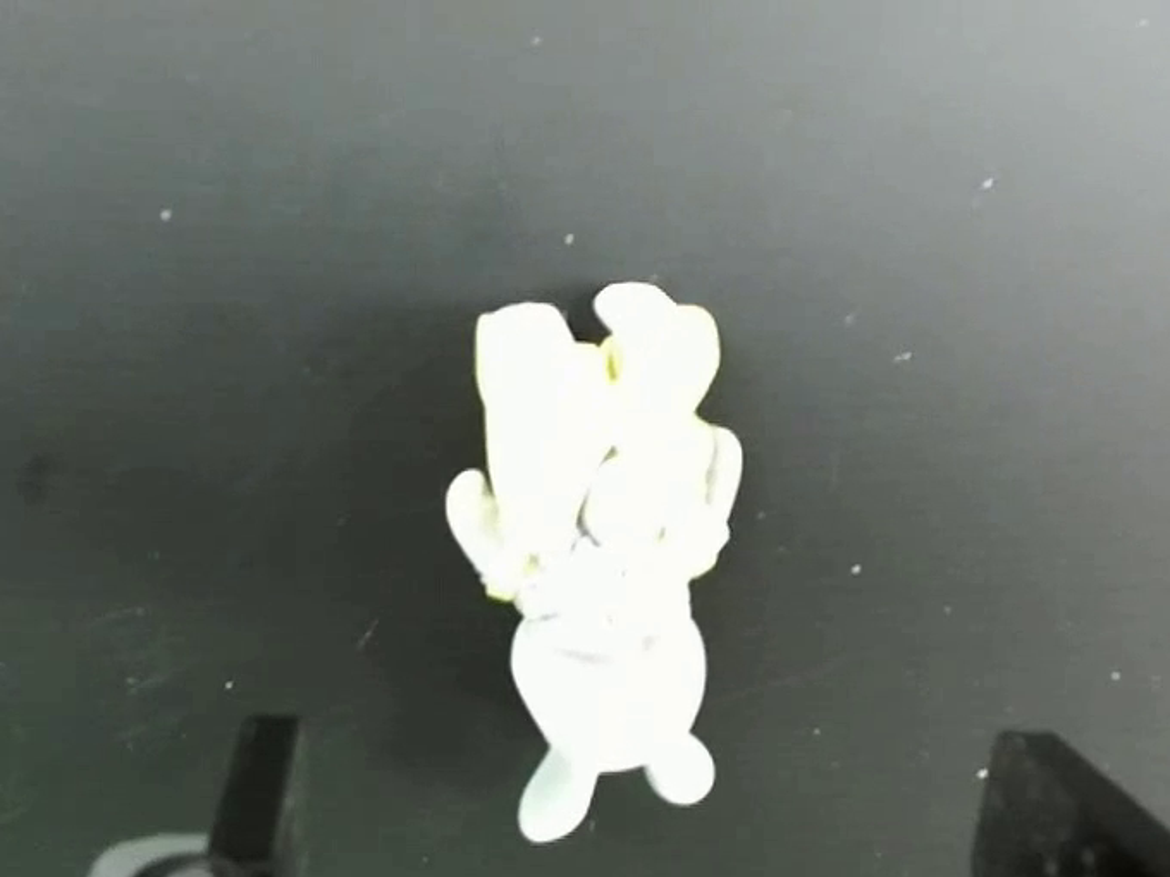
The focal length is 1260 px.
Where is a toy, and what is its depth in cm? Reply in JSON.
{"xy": [585, 521], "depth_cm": 20.1}
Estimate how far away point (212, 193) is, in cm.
20.3
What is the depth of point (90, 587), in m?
0.236
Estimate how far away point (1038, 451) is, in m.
0.223
